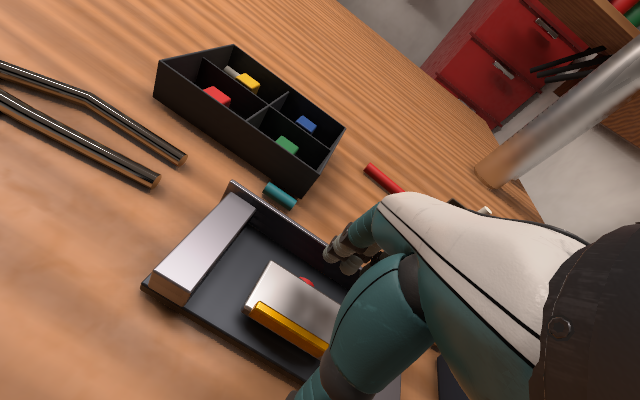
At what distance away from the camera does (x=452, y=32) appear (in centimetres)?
302.2

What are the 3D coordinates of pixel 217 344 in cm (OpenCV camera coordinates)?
(-7.8, 10.9, 20.9)

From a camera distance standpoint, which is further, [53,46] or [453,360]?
[53,46]

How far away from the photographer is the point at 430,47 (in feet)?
12.51

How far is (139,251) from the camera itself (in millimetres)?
221

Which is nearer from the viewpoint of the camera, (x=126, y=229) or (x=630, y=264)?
(x=630, y=264)

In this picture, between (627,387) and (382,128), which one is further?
(382,128)

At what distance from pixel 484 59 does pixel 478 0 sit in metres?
1.15

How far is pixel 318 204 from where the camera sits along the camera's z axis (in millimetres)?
375

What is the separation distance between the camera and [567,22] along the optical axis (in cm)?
175.6

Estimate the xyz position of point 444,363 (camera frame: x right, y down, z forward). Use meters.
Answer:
(0.133, 0.175, 0.296)

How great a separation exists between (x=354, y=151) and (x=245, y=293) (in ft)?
1.21

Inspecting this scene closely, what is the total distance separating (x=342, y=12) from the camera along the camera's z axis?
4.874ft

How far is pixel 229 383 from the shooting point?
19.8cm

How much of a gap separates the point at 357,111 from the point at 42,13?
21.43 inches

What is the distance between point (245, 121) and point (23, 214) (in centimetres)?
20.2

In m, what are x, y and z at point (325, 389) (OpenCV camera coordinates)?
(0.002, 0.068, 0.099)

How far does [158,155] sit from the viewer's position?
28.8 cm

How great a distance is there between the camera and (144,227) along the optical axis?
0.770 feet

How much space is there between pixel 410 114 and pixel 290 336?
869 mm

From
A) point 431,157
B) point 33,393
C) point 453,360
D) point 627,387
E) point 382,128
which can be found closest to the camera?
point 627,387

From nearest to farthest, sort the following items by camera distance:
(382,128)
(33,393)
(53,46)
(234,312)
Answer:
(33,393) < (234,312) < (53,46) < (382,128)

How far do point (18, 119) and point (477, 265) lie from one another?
338 mm
